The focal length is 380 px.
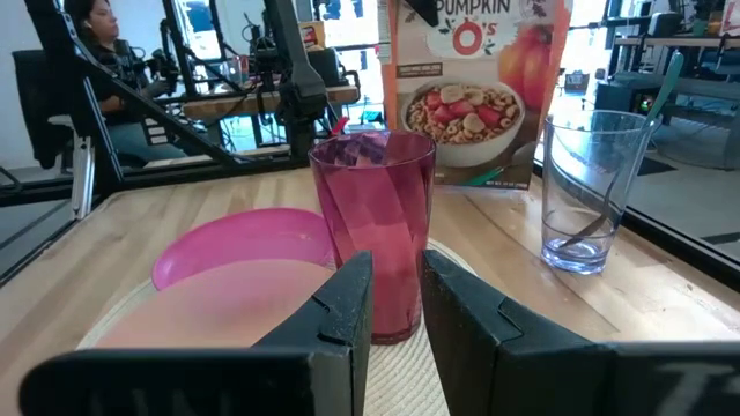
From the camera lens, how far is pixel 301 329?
0.06 m

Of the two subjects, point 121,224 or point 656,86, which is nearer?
point 121,224

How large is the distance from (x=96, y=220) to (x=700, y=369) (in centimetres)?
71.4

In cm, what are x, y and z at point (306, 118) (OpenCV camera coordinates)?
(-11.4, -16.9, 69.4)

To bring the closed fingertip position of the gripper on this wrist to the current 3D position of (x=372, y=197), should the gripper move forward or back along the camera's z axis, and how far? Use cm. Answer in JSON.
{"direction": "forward", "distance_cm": 12.2}

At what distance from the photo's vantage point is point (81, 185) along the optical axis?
0.62m

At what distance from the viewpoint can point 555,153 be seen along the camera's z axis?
338mm

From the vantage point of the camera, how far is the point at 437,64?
0.49 m

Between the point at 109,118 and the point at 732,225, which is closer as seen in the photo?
the point at 109,118

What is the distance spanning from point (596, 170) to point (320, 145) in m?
0.24

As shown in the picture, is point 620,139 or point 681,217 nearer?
point 620,139

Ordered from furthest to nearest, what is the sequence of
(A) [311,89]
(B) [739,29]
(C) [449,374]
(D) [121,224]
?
(B) [739,29], (A) [311,89], (D) [121,224], (C) [449,374]

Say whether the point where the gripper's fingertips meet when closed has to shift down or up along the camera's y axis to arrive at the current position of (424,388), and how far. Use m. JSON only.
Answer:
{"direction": "down", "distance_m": 0.109}

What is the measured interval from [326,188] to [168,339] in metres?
0.17

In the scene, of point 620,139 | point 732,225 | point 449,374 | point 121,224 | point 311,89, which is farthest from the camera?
point 732,225

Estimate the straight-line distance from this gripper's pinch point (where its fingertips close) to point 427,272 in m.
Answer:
0.01

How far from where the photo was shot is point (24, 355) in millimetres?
327

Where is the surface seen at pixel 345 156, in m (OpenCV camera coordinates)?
(-0.017, -0.040, 0.283)

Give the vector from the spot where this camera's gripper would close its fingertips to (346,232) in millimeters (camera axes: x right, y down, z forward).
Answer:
(-25, -3, 140)

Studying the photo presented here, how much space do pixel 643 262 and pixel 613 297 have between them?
0.248 ft

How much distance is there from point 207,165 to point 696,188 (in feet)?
10.08

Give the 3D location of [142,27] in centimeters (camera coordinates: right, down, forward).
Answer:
(-202.4, -163.7, 332.7)

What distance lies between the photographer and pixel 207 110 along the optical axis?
68.69 inches

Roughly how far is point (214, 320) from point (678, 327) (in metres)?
0.37

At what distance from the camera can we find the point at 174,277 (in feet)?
1.29

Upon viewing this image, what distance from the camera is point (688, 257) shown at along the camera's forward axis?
369mm

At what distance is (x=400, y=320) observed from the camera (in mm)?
294
